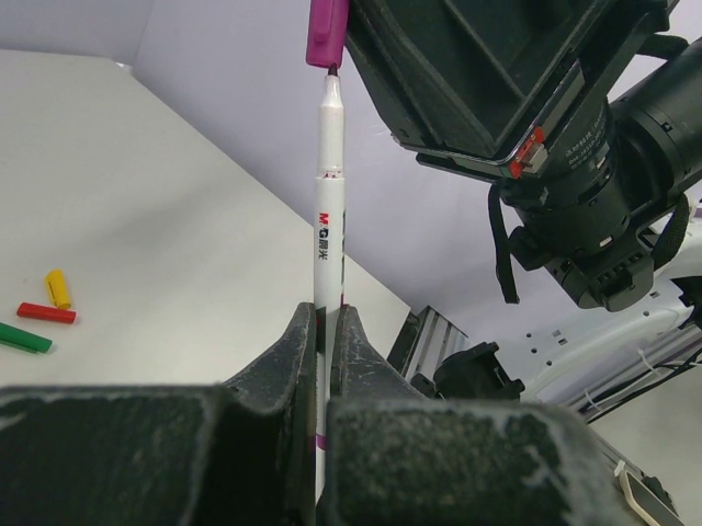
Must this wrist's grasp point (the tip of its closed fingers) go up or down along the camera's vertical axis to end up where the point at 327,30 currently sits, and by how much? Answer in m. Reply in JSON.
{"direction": "up", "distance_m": 0.086}

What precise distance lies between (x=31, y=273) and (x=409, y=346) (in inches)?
19.01

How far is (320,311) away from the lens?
0.459 feet

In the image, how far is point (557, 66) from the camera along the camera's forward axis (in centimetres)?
15.5

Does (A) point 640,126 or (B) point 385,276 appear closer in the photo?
(A) point 640,126

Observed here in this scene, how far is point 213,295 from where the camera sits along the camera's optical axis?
0.50 meters

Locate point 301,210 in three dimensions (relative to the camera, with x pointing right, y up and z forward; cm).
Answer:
(-8.8, 10.0, 78.3)

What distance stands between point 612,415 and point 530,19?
33.35 inches

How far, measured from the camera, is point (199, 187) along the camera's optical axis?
64.1 centimetres

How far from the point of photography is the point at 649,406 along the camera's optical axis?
76.0 cm

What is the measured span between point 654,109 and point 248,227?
526 mm

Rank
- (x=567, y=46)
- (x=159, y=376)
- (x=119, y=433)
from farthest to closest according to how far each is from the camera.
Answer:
(x=159, y=376) → (x=567, y=46) → (x=119, y=433)

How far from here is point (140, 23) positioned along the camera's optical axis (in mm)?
754

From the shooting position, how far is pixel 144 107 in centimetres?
71.6

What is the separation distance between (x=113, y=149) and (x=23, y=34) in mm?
243

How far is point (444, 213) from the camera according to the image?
27.50 inches

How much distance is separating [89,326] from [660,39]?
1.518ft

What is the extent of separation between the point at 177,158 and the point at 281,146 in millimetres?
177

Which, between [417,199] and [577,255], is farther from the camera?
[417,199]

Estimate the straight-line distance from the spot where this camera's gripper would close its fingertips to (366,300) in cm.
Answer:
53.9

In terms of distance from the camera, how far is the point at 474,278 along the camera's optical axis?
2.370ft

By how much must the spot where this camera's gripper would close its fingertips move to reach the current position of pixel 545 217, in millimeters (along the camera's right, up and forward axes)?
(106, 45, 85)

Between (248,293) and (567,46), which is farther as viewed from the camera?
(248,293)

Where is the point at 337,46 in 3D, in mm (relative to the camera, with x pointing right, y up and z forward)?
(-4, 64, 124)

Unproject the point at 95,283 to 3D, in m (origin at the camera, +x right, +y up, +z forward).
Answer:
(-0.251, -0.017, 0.422)

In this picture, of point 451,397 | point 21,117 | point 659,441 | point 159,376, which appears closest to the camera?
point 159,376

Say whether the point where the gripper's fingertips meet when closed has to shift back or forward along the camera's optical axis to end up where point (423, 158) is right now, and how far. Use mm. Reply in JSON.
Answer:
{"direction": "forward", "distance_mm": 52}
